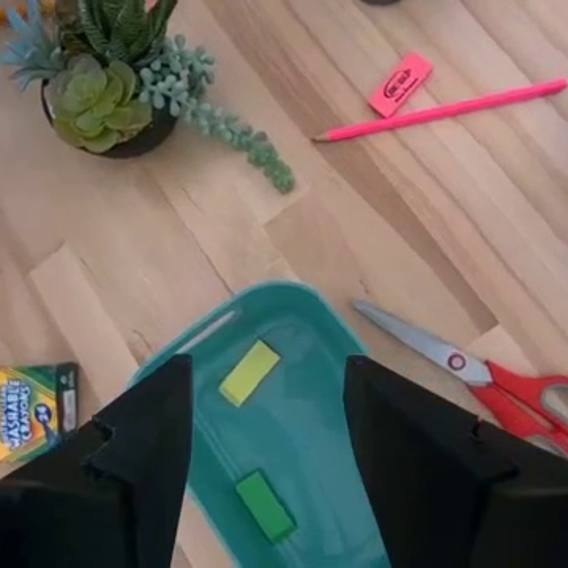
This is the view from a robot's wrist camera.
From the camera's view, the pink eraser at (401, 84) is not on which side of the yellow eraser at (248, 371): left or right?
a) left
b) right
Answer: a) left
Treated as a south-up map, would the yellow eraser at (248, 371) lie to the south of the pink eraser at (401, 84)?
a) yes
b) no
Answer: b) no
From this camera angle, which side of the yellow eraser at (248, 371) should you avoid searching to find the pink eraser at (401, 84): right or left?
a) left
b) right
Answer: a) left
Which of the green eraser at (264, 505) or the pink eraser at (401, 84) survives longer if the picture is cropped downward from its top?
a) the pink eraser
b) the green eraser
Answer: b) the green eraser
